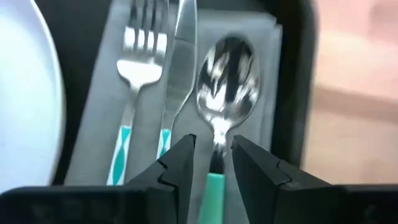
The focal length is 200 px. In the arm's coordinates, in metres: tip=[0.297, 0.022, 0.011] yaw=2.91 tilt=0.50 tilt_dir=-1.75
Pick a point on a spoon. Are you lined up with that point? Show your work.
Spoon: at (227, 84)
Where the gripper would land: (216, 144)
Offset right in the image ≈ 0.008 m
Offset up in the image ≈ 0.038 m
Image right, in the arm's axes = (cos(yaw), sin(yaw)) = (cos(2.91), sin(2.91)) = (-0.973, 0.230)
Image up, in the arm's axes = (-sin(yaw), cos(yaw)) = (-0.230, -0.973)
Move = offset right · image right + offset up · image up = 0.008 · (-0.973, 0.230) + 0.038 · (-0.230, -0.973) = (-0.017, -0.035) m
Target = tip + move = (0.297, 0.022) + (-0.017, -0.035) = (0.280, -0.013) m
Length of the move = √((-0.017)² + (-0.035)²) = 0.039 m
Lined up (within 0.02 m)? 0.039 ≥ 0.02, so no
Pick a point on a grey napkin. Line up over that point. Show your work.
Grey napkin: at (100, 81)
Where the gripper would land: (216, 144)
Offset right in the image ≈ -0.079 m
Offset up in the image ≈ 0.042 m
Image right, in the arm's axes = (cos(yaw), sin(yaw)) = (cos(2.91), sin(2.91)) = (-0.973, 0.230)
Image up, in the arm's axes = (-sin(yaw), cos(yaw)) = (-0.230, -0.973)
Move = offset right · image right + offset up · image up = -0.079 · (-0.973, 0.230) + 0.042 · (-0.230, -0.973) = (0.067, -0.059) m
Target = tip + move = (0.297, 0.022) + (0.067, -0.059) = (0.364, -0.037) m
Length of the move = √(0.067² + (-0.059)²) = 0.089 m
Already lined up (within 0.02 m)? 0.089 ≥ 0.02, so no
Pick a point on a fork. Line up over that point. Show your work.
Fork: at (140, 57)
Where the gripper would land: (216, 144)
Offset right in the image ≈ -0.049 m
Offset up in the image ≈ 0.057 m
Image right, in the arm's axes = (cos(yaw), sin(yaw)) = (cos(2.91), sin(2.91)) = (-0.973, 0.230)
Image up, in the arm's axes = (-sin(yaw), cos(yaw)) = (-0.230, -0.973)
Move = offset right · image right + offset up · image up = -0.049 · (-0.973, 0.230) + 0.057 · (-0.230, -0.973) = (0.035, -0.067) m
Target = tip + move = (0.297, 0.022) + (0.035, -0.067) = (0.332, -0.045) m
Length of the move = √(0.035² + (-0.067)²) = 0.076 m
Already lined up (within 0.02 m)? 0.076 ≥ 0.02, so no
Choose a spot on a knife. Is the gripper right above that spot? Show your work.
Knife: at (181, 62)
Where the gripper would land: (216, 144)
Offset right in the image ≈ -0.023 m
Offset up in the image ≈ 0.053 m
Image right, in the arm's axes = (cos(yaw), sin(yaw)) = (cos(2.91), sin(2.91)) = (-0.973, 0.230)
Image up, in the arm's axes = (-sin(yaw), cos(yaw)) = (-0.230, -0.973)
Move = offset right · image right + offset up · image up = -0.023 · (-0.973, 0.230) + 0.053 · (-0.230, -0.973) = (0.010, -0.057) m
Target = tip + move = (0.297, 0.022) + (0.010, -0.057) = (0.307, -0.035) m
Length of the move = √(0.010² + (-0.057)²) = 0.058 m
Lined up (within 0.02 m)? 0.058 ≥ 0.02, so no
